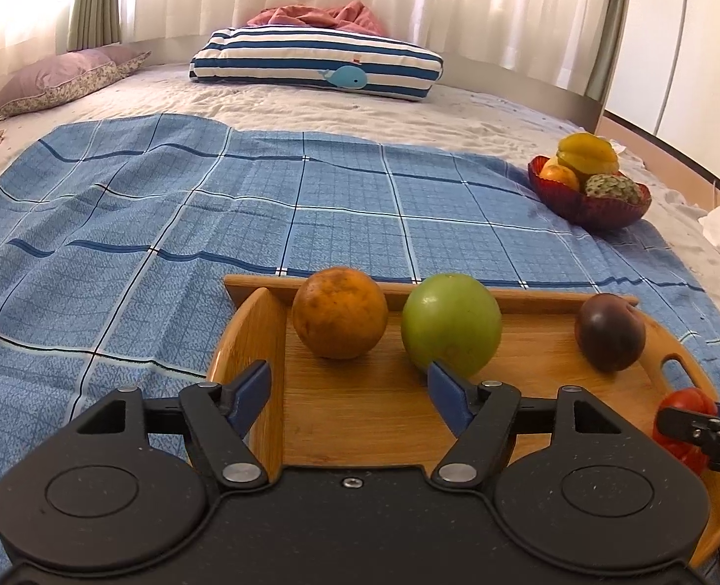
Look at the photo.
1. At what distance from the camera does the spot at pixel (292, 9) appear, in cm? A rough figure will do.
96 centimetres
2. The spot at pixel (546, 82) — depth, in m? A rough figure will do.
1.33 metres
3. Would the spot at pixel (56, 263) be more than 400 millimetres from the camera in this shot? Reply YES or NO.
NO
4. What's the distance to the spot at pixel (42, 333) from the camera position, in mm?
183 millimetres
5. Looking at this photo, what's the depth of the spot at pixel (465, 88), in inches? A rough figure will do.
54 inches
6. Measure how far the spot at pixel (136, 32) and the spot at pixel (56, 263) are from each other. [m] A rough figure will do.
1.53 metres
